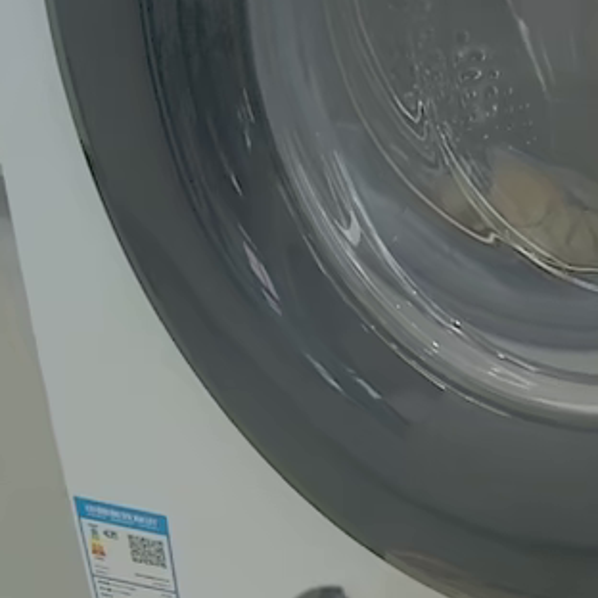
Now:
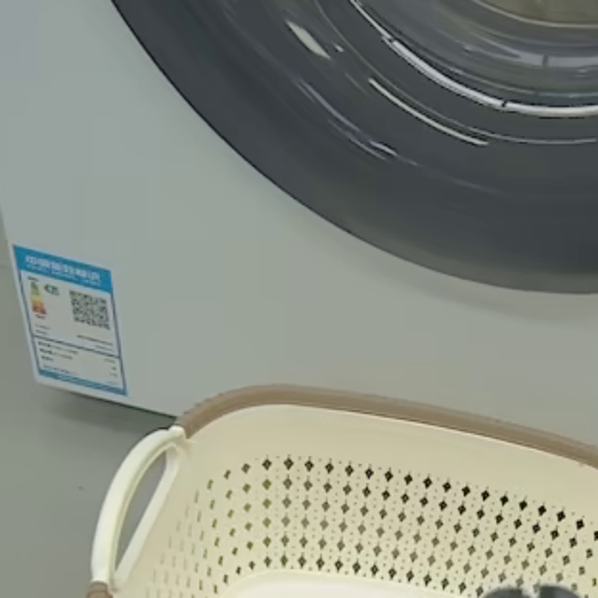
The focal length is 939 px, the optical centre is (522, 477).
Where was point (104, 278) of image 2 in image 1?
[160, 523]
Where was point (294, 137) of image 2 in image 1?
[339, 398]
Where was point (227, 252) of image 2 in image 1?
[278, 494]
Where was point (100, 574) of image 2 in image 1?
out of view
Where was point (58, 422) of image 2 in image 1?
out of view
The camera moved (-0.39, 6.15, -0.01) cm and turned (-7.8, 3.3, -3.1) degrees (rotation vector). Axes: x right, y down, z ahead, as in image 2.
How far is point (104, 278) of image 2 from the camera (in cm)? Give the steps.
Match in image 1: (160, 523)
Lens distortion: small
Corrected for the turn = (160, 523) rotated by (7.8, -3.3, 3.1) degrees = (96, 373)
Shift in y = 373 - 278 = 95 px
Pixels from centre = 373 - 477 = -104 px
Depth = (focal length * move down - pixels from centre * move ahead) / shift = (939 * 6.15 - (-104) * (-0.01)) / 95 = (5774.85 - 1.04) / 95 = 5773.81 / 95 = 60.8 cm
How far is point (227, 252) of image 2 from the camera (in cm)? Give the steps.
Match in image 1: (278, 494)
Lens distortion: small
Corrected for the turn = (278, 494) rotated by (7.8, -3.3, 3.1) degrees = (220, 350)
Shift in y = 350 - 252 = 98 px
Pixels from centre = 350 - 477 = -127 px
Depth = (focal length * move down - pixels from centre * move ahead) / shift = (939 * 6.15 - (-127) * (-0.01)) / 98 = (5774.85 - 1.27) / 98 = 5773.58 / 98 = 58.9 cm
